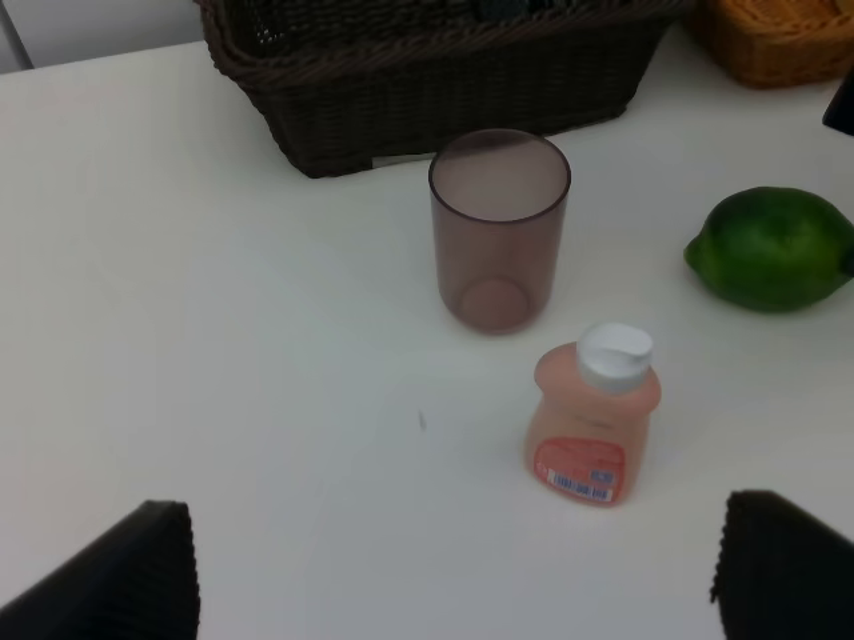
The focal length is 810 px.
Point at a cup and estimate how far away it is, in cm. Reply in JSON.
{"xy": [499, 227], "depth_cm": 37.2}
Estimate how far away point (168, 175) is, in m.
0.555
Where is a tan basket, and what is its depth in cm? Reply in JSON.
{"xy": [787, 34], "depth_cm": 52.9}
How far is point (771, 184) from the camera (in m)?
0.532
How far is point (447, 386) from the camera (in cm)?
44.0
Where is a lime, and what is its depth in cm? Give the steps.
Location: (774, 248)
Edges: (768, 187), (768, 312)
Size in the image = 312 - 187 = 125 px
True size ≈ 6.8 cm
Depth = focal length · true size / size in the image = 810 · 6.8 / 125 = 44.1 cm
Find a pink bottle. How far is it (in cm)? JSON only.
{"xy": [594, 412], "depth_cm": 32.6}
